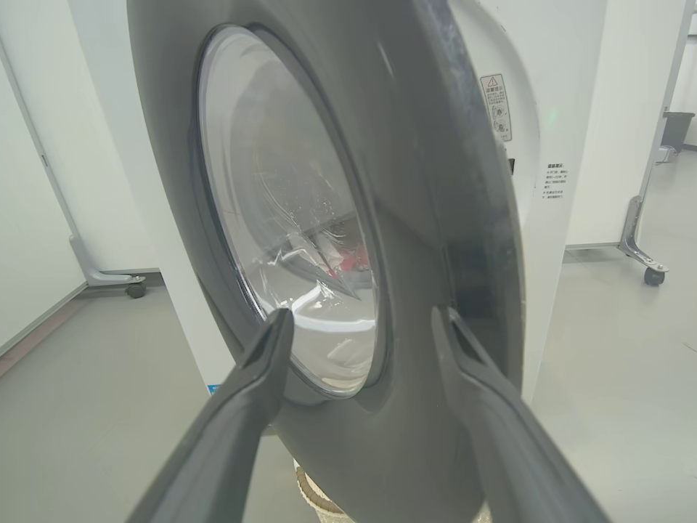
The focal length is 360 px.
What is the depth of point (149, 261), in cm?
112.1
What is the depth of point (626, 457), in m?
0.57
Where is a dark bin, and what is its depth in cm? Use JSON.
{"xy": [677, 128], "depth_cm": 245.8}
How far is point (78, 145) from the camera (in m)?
0.94
